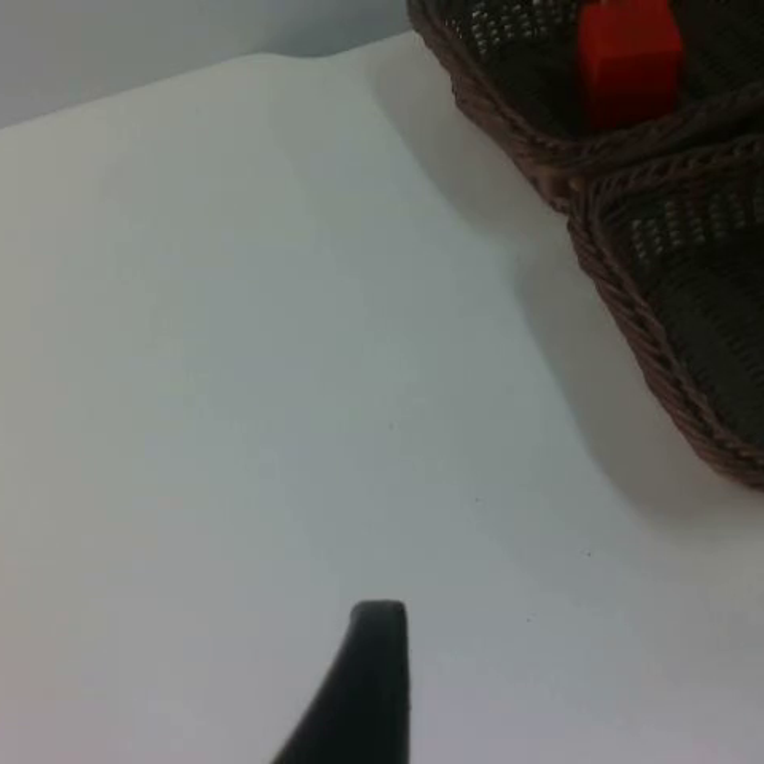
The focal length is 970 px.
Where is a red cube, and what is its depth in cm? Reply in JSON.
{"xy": [629, 56], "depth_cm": 54.1}
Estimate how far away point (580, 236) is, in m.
0.477
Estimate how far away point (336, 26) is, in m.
0.695
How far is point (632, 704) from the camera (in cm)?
40.7
